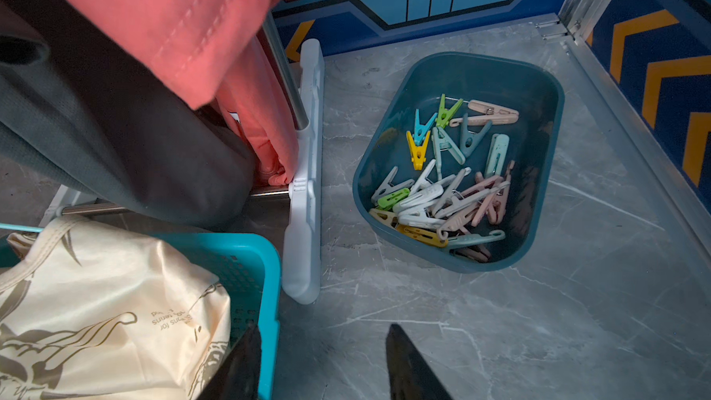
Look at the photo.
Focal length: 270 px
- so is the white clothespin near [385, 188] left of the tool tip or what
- No
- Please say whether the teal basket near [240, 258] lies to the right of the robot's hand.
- No
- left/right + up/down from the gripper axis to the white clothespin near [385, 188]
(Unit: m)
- Right: 0.073 m, down: 0.059 m
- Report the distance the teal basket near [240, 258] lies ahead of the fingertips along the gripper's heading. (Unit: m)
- Around 0.126 m
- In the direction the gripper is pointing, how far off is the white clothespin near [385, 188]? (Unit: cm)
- Around 23.0 cm
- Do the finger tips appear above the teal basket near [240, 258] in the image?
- No
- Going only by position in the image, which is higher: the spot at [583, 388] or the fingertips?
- The fingertips
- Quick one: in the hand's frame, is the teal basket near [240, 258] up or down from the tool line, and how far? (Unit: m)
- Down: 0.073 m
